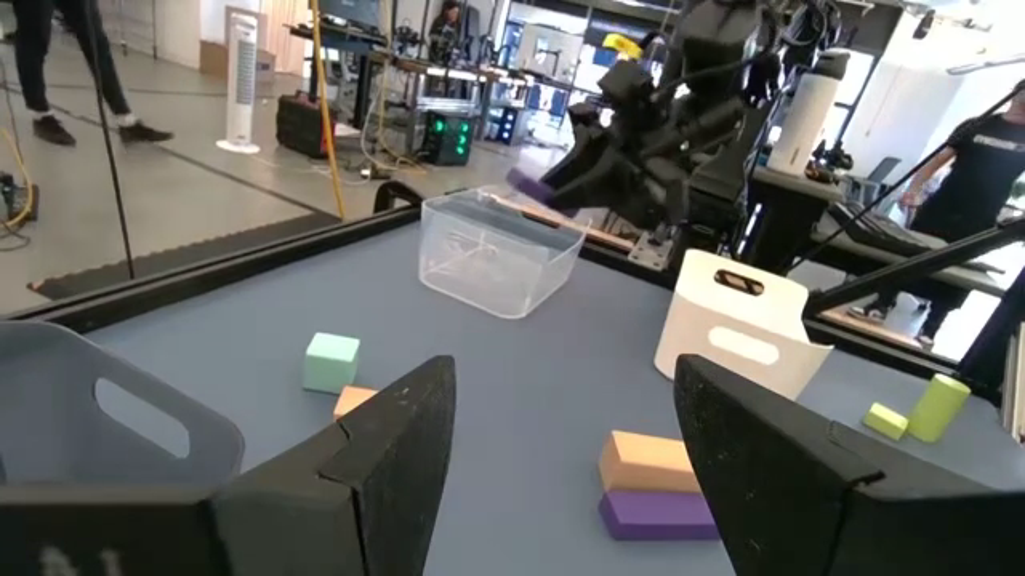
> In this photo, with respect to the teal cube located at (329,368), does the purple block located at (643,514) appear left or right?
Right
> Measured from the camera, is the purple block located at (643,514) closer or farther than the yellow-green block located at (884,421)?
Closer
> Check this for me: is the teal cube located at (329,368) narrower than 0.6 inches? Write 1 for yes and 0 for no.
0
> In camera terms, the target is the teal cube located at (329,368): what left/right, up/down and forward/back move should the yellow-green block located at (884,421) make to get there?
Left by 18.4 inches, up by 2.8 inches, back by 5.4 inches
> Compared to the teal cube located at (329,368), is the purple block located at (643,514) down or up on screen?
Down
